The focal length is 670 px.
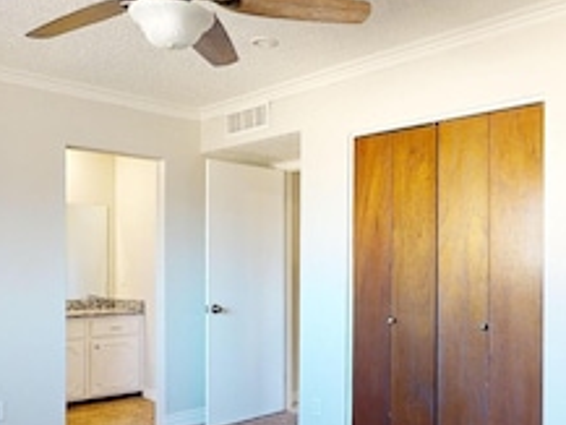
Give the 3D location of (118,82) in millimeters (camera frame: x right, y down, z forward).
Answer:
(-1059, -834, 4419)

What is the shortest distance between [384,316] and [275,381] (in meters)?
1.87

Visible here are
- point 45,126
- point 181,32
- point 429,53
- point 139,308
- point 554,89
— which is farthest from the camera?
point 139,308

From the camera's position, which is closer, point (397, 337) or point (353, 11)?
point (353, 11)

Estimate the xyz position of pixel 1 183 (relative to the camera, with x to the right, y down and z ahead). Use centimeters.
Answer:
(-172, -16, 416)

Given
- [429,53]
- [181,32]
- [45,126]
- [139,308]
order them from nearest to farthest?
[181,32] < [429,53] < [45,126] < [139,308]

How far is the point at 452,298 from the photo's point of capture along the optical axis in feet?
11.5

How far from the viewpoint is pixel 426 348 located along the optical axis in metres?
3.62

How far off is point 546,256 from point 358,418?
5.11ft

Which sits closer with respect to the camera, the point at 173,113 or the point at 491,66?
the point at 491,66

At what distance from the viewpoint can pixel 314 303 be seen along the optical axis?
4.20 meters

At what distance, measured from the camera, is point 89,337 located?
5.76 metres

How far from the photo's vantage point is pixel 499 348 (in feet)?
10.8

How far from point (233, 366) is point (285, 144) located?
1747mm

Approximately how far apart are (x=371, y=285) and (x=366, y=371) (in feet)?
1.70

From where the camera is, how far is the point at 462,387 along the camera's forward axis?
3.43 metres

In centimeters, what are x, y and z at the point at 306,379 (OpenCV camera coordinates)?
(16, 108, 422)

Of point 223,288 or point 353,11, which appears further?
point 223,288

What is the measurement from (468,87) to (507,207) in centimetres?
66

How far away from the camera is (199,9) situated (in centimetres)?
211

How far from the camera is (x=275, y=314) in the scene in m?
5.42

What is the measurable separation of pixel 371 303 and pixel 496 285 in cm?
84

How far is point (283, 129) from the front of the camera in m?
4.49
